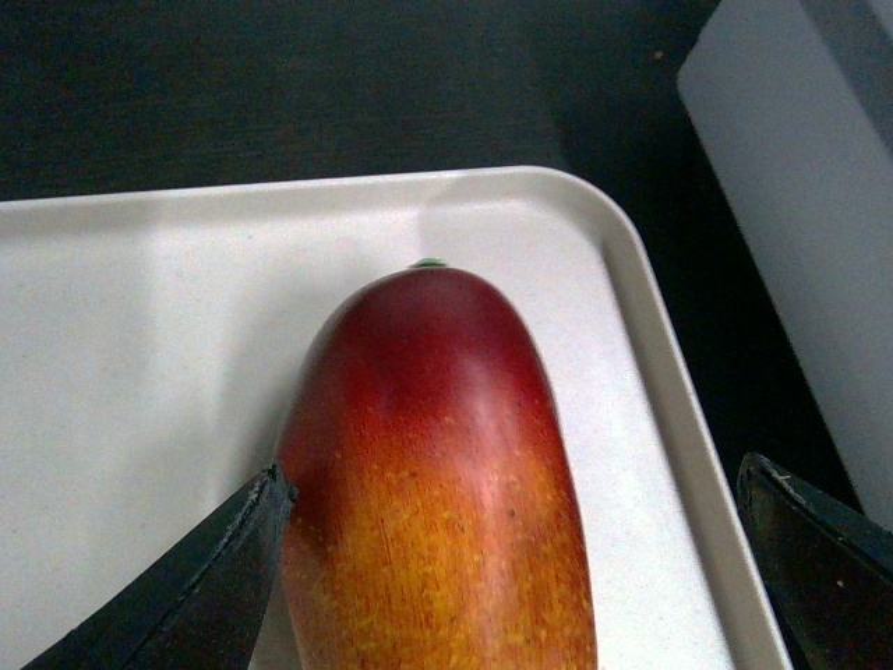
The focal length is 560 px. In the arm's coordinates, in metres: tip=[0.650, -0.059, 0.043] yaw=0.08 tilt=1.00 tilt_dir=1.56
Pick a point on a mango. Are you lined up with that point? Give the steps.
Mango: at (440, 473)
Spot straight below the gripper: (510, 474)
Gap right in the image ≈ -0.013 m
Gap up in the image ≈ -0.001 m
Image right, in the arm's axes = (cos(yaw), sin(yaw)) = (cos(0.08), sin(0.08)) = (0.997, 0.080)
Image up, in the arm's axes = (-sin(yaw), cos(yaw)) = (-0.080, 0.997)
Move = gap right * image right + gap up * image up = -0.013 * (0.997, 0.080) + (-0.001) * (-0.080, 0.997) = (-0.013, -0.002) m
New position = tip + move = (0.650, -0.059) + (-0.013, -0.002) = (0.637, -0.061) m
Length of the move = sqrt((-0.013)^2 + (-0.002)^2) = 0.013 m
Lined up (within 0.02 m)? 0.013 < 0.02, so yes
